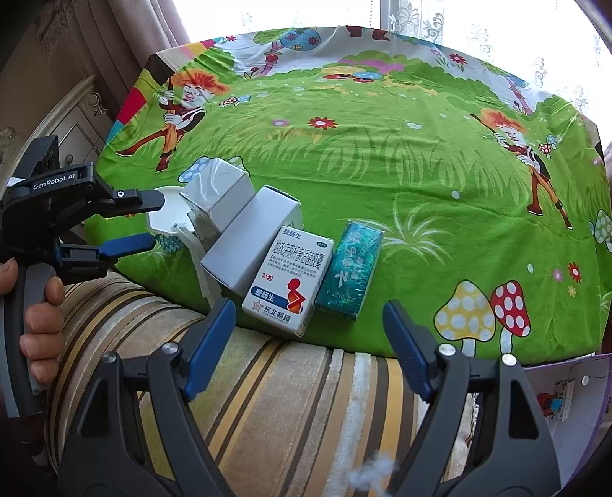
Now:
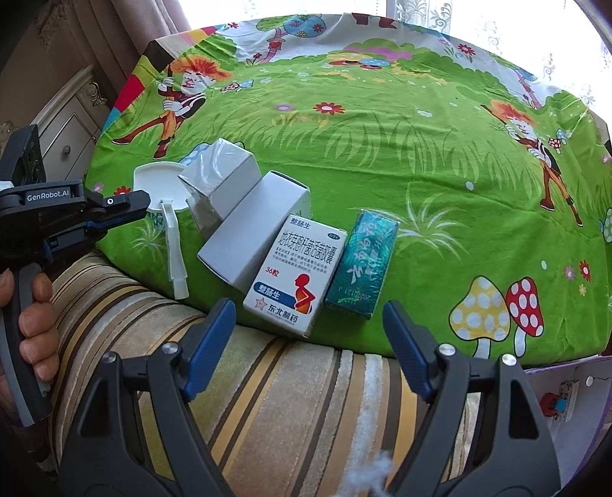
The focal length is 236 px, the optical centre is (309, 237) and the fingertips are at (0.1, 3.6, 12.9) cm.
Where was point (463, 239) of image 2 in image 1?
[447, 245]
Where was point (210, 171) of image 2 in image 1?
[208, 188]
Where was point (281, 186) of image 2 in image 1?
[273, 200]
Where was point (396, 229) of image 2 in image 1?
[381, 238]
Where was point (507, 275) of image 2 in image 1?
[491, 278]
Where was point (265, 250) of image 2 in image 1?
[260, 258]
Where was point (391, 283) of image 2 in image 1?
[378, 287]
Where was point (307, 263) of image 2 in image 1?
[298, 269]
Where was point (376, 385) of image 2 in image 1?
[365, 379]
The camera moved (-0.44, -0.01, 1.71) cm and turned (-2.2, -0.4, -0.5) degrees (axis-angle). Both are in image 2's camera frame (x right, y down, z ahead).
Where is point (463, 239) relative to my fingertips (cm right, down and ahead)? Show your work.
In image 1: (447, 245)
Lens distortion: too large to triangulate
Estimated depth ≈ 17.3 cm
Right of the camera ≈ 13.3 cm
Down from the camera ≈ 0.1 cm
From the fingertips = (right, down, depth) - fingertips = (13.3, 0.1, 17.3) - (0.1, 3.6, 12.9) = (13.2, -3.5, 4.4) cm
Between the fingers? no
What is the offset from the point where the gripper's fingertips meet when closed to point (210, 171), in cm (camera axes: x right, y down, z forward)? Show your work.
In image 1: (208, 188)
Lens distortion: small
With the camera's turn undone = (208, 188) rotated by (2.2, 0.4, 0.5) degrees = (210, 178)
Parallax in y = 178 - 171 = 7 px, too small to triangulate
Estimated depth ≈ 14.1 cm
Right of the camera ≈ -6.5 cm
Down from the camera ≈ -4.4 cm
From the fingertips = (right, down, depth) - fingertips = (-6.5, -4.4, 14.1) - (0.1, 3.6, 12.9) = (-6.6, -8.0, 1.2) cm
Between the fingers? no
